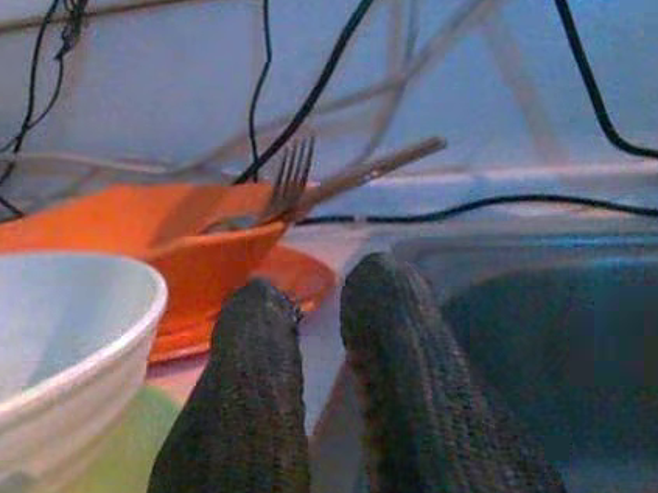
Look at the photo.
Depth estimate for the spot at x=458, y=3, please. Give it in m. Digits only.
0.460
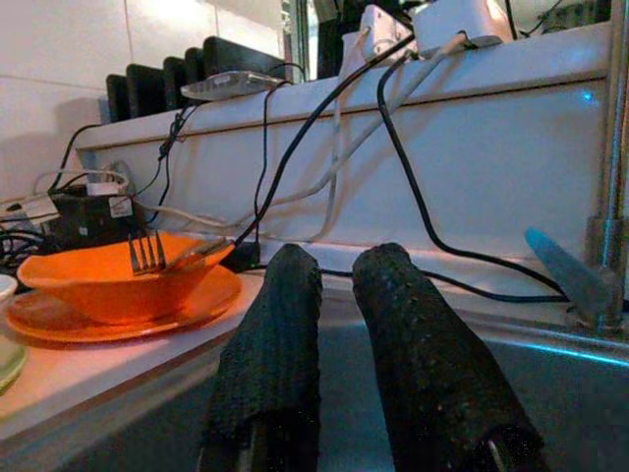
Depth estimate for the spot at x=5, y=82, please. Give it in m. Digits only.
0.692
